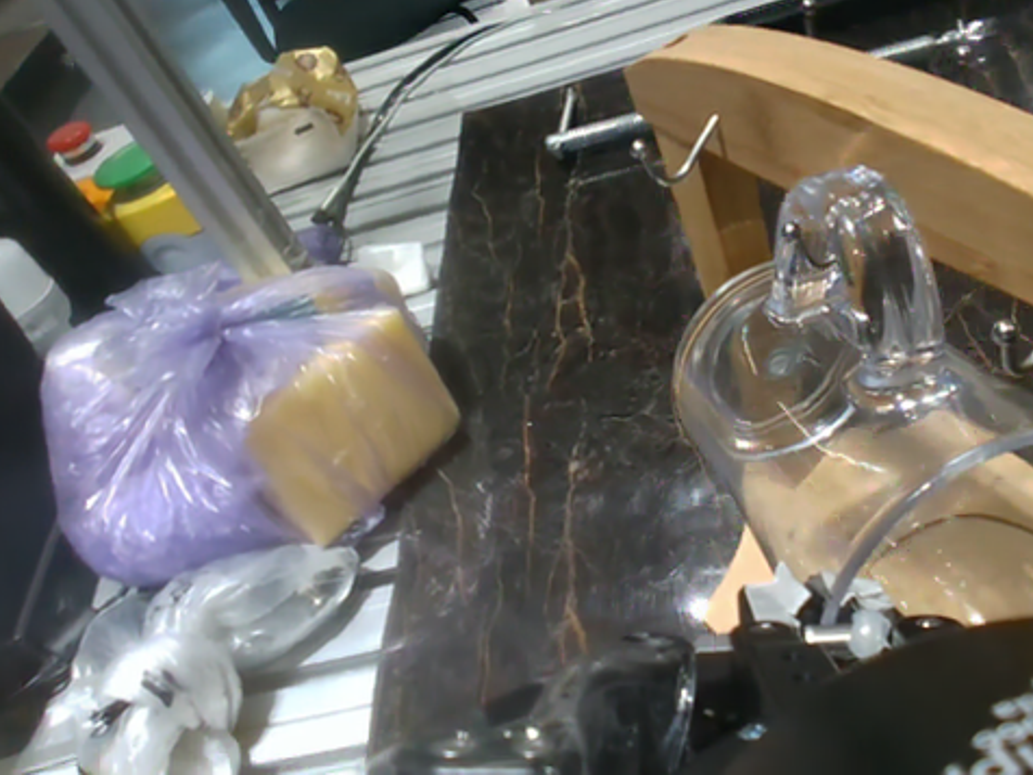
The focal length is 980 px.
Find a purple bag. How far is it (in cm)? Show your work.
Location: (163, 372)
Endpoints: (208, 265), (253, 550)
Apparent size = √((253 − 208)² + (550 − 265)²) = 289 px
Real size ≈ 13.4 cm
Distance = focal length × real size ÷ apparent size = 980 × 13.4 ÷ 289 = 45.4 cm
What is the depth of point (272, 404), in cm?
43.2
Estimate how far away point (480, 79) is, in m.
0.737
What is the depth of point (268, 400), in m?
0.430
